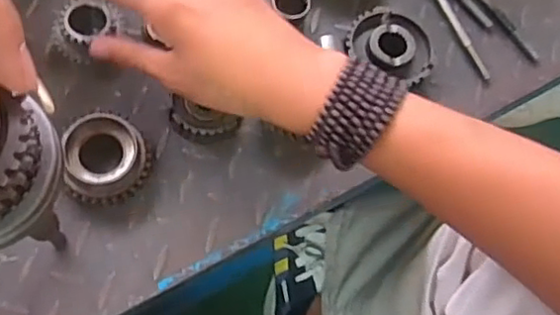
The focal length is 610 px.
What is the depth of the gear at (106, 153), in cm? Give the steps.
Edges: (106, 113), (106, 204)
Physical span ≈ 6.4 cm
Apparent span = 204 - 113 = 91 px
Distance = focal length * physical span / apparent span = 610 * 6.4 / 91 = 42.9 cm
